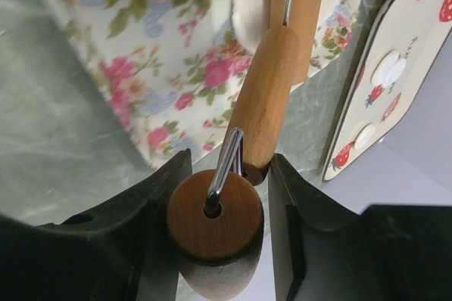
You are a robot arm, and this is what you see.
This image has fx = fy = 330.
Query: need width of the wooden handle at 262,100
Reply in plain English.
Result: 0.9 inches wide.
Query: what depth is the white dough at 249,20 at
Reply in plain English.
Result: The camera is 8.7 inches from the white dough at 249,20.
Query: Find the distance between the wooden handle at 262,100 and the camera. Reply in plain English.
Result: Somewhere near 5.9 inches.
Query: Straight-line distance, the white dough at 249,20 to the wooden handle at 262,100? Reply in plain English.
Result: Roughly 3.6 inches.
